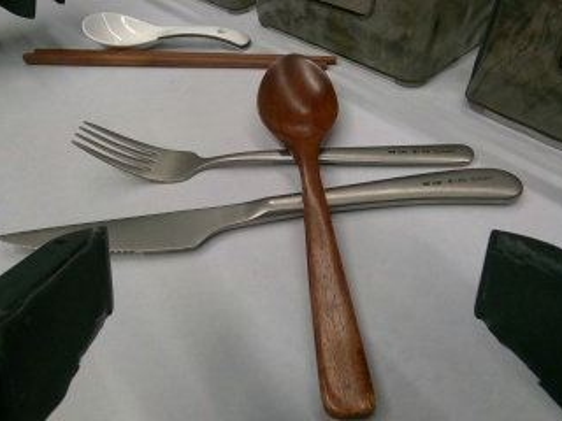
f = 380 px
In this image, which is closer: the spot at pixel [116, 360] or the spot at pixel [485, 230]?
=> the spot at pixel [116, 360]
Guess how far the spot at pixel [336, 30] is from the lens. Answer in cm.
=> around 23.7cm
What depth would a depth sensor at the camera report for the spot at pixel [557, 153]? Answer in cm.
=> around 17.7cm
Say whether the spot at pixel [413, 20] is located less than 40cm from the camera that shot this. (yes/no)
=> yes
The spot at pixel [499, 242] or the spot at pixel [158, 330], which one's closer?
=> the spot at pixel [499, 242]
